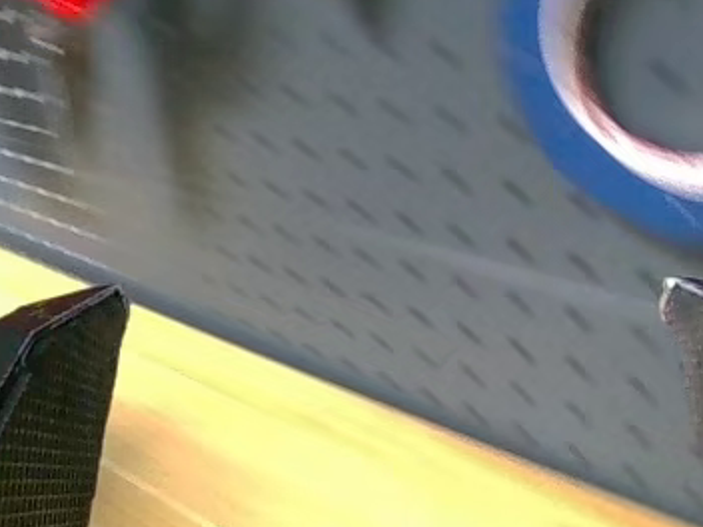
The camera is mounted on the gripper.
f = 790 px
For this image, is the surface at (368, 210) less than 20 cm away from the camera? No
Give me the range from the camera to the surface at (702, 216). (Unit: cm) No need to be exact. 23 cm
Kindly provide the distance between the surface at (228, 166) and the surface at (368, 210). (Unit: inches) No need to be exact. 3 in
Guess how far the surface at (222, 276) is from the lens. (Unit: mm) 447 mm
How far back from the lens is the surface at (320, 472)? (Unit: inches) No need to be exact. 15 in
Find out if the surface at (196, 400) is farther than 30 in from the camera No
